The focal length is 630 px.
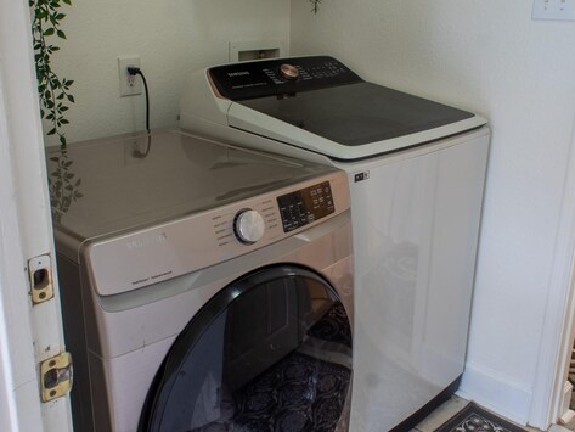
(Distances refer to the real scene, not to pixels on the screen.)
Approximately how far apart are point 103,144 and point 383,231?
2.32 ft

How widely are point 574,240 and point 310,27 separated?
3.44 feet

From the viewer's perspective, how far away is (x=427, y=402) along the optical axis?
1853 millimetres

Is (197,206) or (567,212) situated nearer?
(197,206)

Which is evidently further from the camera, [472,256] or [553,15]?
[472,256]

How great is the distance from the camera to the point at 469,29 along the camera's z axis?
1.72 meters

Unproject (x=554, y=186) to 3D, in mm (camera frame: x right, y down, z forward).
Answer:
(698, -76, 1671)

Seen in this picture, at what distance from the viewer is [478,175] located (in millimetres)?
1748

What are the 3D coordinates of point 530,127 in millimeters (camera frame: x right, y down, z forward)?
(640, -234, 1680)

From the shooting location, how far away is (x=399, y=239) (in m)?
1.53

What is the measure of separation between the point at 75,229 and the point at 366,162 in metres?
0.66

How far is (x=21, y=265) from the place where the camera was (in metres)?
0.58

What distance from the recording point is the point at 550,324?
1761 millimetres

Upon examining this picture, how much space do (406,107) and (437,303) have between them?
0.54 metres

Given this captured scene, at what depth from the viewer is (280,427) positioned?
1.23 m

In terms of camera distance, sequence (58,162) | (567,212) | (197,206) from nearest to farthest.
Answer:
(197,206) < (58,162) < (567,212)

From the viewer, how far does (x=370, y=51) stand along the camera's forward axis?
1.96m

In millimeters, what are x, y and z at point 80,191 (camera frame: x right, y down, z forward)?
(-388, -46, 1182)

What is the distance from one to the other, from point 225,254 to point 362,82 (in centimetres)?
105

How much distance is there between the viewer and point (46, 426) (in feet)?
2.14

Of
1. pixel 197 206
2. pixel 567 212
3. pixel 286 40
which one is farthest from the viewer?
pixel 286 40

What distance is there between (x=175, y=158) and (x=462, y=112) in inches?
31.4
